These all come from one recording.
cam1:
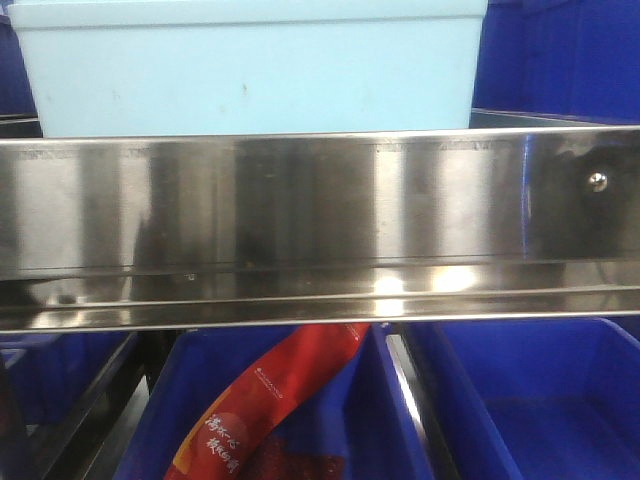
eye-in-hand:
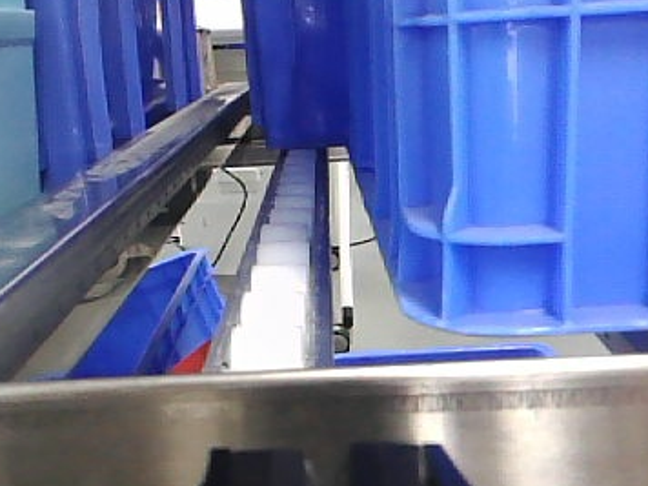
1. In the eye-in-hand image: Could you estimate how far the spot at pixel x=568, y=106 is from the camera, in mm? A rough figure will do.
231 mm from the camera.
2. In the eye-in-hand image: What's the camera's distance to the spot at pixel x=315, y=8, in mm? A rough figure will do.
638 mm or so.
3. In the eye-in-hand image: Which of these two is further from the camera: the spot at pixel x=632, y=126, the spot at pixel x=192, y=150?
The spot at pixel x=192, y=150 is more distant.
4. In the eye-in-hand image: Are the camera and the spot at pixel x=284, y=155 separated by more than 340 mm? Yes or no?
Yes
